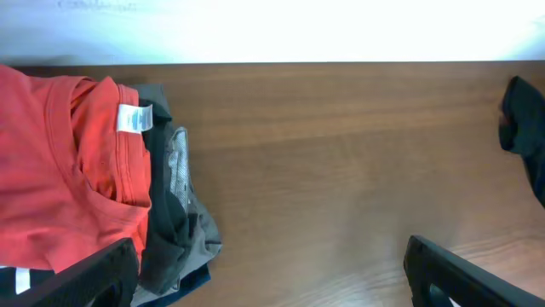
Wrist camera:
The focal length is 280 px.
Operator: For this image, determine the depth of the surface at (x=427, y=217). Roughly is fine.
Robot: Relative to the camera, the surface at (x=427, y=217) sits at a depth of 509 millimetres.
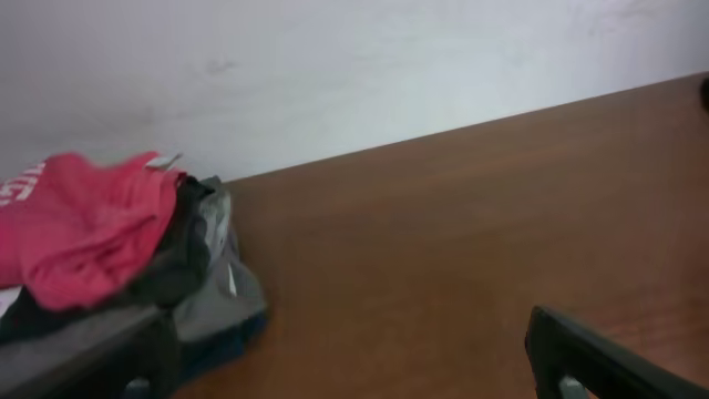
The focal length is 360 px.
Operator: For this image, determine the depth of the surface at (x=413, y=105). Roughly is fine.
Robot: Relative to the camera, the surface at (x=413, y=105) sits at a depth of 571 millimetres.
